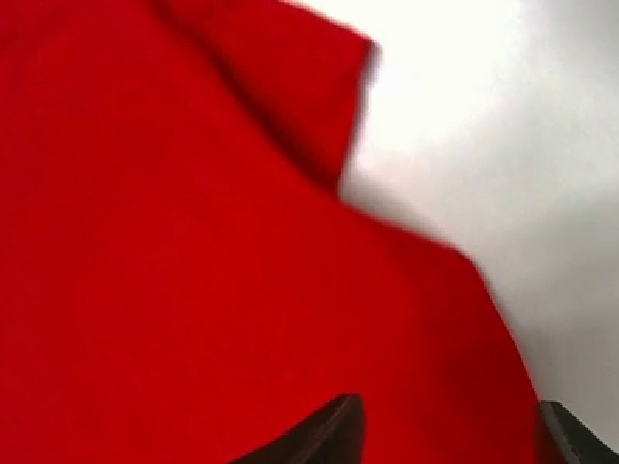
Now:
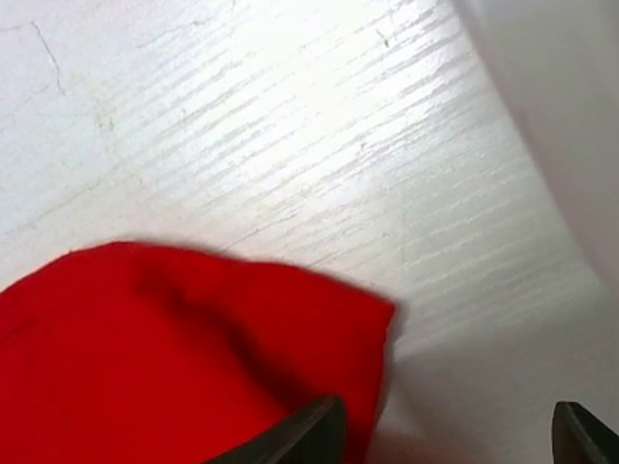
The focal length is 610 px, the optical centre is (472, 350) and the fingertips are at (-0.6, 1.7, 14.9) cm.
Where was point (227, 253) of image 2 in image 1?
out of view
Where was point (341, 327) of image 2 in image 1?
[316, 62]
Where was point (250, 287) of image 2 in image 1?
[234, 16]
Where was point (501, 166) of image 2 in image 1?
out of view
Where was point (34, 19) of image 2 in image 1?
out of view
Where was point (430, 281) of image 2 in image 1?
[404, 21]
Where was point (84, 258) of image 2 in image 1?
out of view
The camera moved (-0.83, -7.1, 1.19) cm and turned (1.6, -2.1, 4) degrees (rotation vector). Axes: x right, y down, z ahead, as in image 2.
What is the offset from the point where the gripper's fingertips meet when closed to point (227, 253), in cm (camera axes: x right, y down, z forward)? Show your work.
Match in image 1: out of view, so can't triangulate
Estimated depth ≈ 17.0 cm
Right of the camera = (x − centre x) × depth / focal length = (227 − 472) × 17.0 / 610 = -6.8 cm
Down from the camera = (y − centre y) × depth / focal length = (253 − 350) × 17.0 / 610 = -2.7 cm
Offset = (right, down, depth) − fingertips = (-6.8, -2.7, 17.0) − (-0.6, 1.7, 14.9) = (-6.2, -4.4, 2.1) cm
If I closed now, would that point be between the fingertips? no
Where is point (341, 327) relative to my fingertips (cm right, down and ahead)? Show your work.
Match in image 1: (316, 62)
Lens distortion: small
Without the rotation = (316, 62) rotated by (-1.6, 2.1, -4) degrees = (323, 96)
Parallax in y = 96 − 327 = -231 px
Pixels from centre = 96 − 350 = -254 px
Depth = (focal length × move down − pixels from centre × move ahead) / parallax = (610 × (-7.1) − (-254) × 1.19) / (-231) = (-4331 − (-302.26)) / (-231) = -4028.74 / (-231) = 17.4 cm
Right of the camera = (x − centre x) × depth / focal length = (341 − 472) × 17.4 / 610 = -3.7 cm
Down from the camera = (y − centre y) × depth / focal length = (327 − 350) × 17.4 / 610 = -0.7 cm
Offset = (right, down, depth) − fingertips = (-3.7, -0.7, 17.4) − (-0.6, 1.7, 14.9) = (-3.1, -2.4, 2.5) cm
If I closed now, would that point be between the fingertips? no
